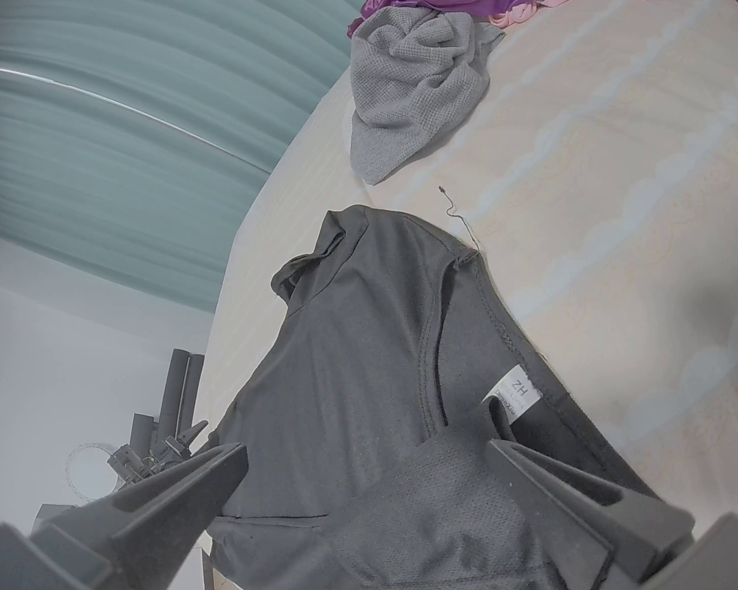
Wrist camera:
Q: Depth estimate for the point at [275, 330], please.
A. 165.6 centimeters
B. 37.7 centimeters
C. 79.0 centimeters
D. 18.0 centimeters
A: B. 37.7 centimeters
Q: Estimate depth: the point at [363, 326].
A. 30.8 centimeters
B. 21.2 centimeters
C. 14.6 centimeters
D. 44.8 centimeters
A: B. 21.2 centimeters
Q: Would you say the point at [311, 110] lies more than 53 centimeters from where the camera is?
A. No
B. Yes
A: B. Yes
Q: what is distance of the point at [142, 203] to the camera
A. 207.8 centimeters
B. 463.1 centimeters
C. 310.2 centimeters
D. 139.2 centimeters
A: D. 139.2 centimeters
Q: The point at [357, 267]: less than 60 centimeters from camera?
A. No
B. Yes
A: B. Yes
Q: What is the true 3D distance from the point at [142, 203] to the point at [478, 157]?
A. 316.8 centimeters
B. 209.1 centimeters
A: B. 209.1 centimeters
